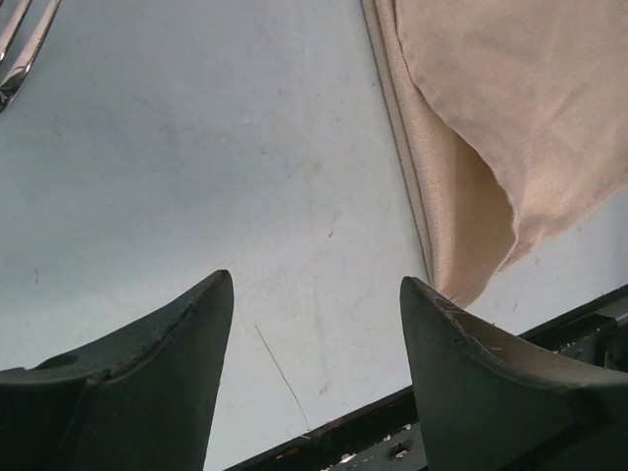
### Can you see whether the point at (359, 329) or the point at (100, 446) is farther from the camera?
That would be the point at (359, 329).

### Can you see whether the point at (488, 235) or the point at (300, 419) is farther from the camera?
That would be the point at (488, 235).

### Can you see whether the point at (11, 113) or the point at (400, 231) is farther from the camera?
That would be the point at (400, 231).

